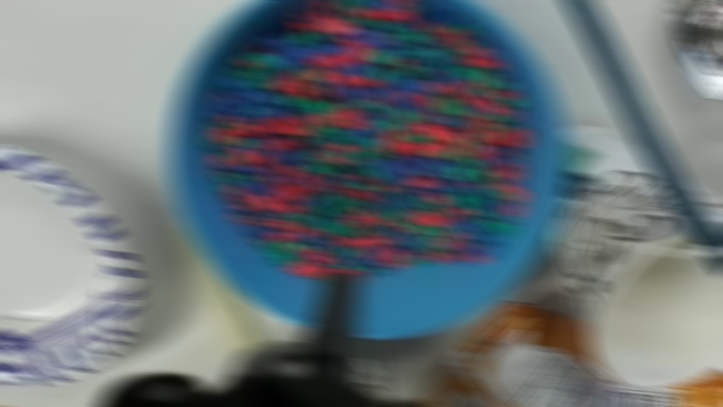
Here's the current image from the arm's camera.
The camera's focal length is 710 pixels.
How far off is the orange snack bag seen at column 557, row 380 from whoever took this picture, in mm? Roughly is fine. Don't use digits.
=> Three hundred sixty millimetres.
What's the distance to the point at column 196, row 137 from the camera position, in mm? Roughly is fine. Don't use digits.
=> Three hundred twenty-eight millimetres.
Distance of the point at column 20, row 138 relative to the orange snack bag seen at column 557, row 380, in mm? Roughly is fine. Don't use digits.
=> Three hundred eleven millimetres.
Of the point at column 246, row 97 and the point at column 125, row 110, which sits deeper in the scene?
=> The point at column 125, row 110.
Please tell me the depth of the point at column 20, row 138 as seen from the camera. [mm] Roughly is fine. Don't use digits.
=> Three hundred ninety-seven millimetres.
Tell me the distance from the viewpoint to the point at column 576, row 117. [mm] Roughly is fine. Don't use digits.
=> Three hundred sixty-six millimetres.
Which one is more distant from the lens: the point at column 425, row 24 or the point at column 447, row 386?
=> The point at column 447, row 386.
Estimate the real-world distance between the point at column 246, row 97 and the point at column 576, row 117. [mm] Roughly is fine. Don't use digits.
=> One hundred sixty-seven millimetres.
